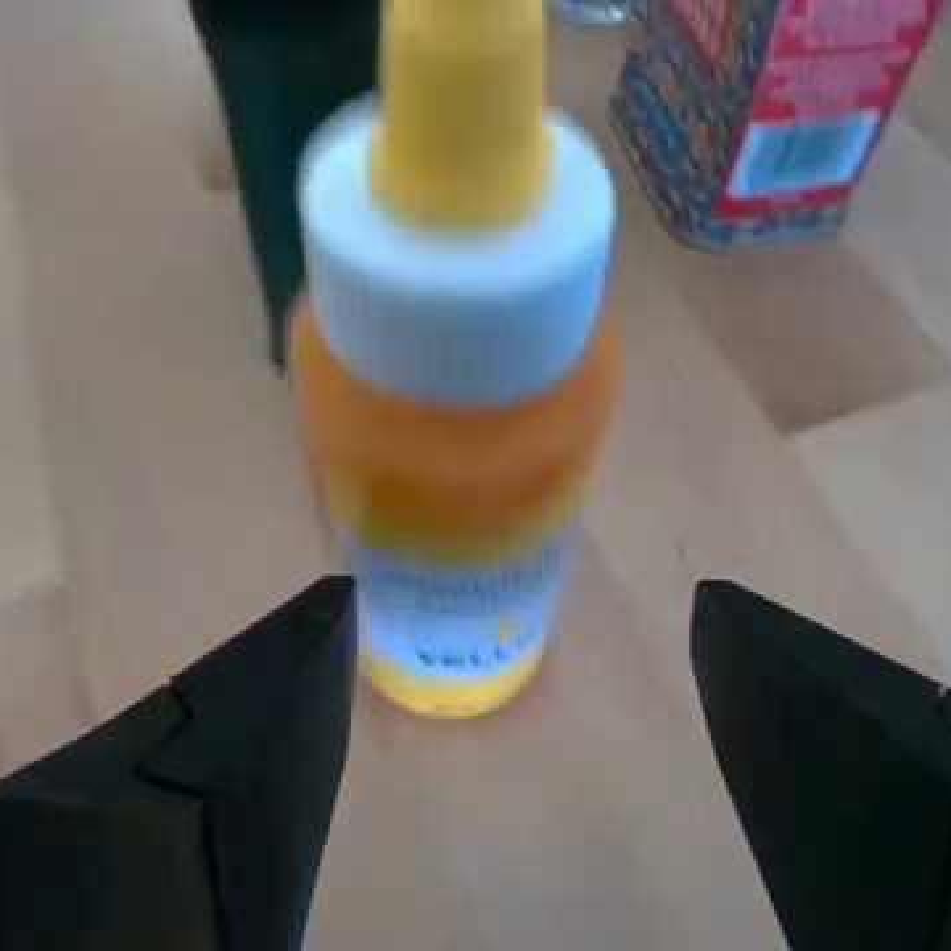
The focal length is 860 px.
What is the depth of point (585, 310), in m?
0.077
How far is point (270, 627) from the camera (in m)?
0.088
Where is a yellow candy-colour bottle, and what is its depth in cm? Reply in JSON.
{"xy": [453, 339], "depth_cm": 7.2}
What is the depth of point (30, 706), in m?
0.142
